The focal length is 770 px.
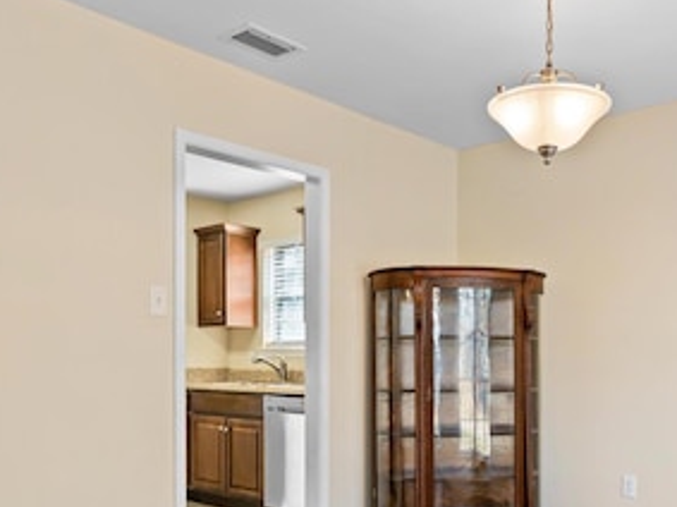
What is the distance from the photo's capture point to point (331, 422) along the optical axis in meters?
3.97

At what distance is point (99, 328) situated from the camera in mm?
3062

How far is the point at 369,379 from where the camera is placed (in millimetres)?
4177

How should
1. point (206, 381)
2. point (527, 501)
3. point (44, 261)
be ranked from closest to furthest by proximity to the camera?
1. point (44, 261)
2. point (527, 501)
3. point (206, 381)

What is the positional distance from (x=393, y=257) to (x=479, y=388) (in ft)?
3.01

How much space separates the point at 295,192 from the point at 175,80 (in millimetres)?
2672

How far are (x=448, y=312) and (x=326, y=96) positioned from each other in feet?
4.12

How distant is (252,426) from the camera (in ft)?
17.2

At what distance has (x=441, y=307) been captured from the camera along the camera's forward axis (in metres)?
4.00

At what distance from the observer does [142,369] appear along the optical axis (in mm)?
3175

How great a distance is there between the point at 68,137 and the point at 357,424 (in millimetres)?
2041

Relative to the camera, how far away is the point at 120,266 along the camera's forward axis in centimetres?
315

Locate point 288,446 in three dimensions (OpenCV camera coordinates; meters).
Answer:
(-0.32, 1.26, 4.91)

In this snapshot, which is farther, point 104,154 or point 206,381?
point 206,381

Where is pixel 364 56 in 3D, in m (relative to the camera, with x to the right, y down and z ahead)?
(0.13, -0.84, 3.47)

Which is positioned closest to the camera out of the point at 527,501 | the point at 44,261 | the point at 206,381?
the point at 44,261

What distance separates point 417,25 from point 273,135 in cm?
95

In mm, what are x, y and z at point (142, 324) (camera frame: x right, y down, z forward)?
(-790, 299, 3196)

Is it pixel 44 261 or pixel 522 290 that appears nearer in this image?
pixel 44 261

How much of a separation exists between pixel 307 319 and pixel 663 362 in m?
1.86

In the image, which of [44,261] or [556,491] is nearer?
[44,261]

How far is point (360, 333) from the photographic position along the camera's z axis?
417 cm

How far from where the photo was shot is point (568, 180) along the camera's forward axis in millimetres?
4327
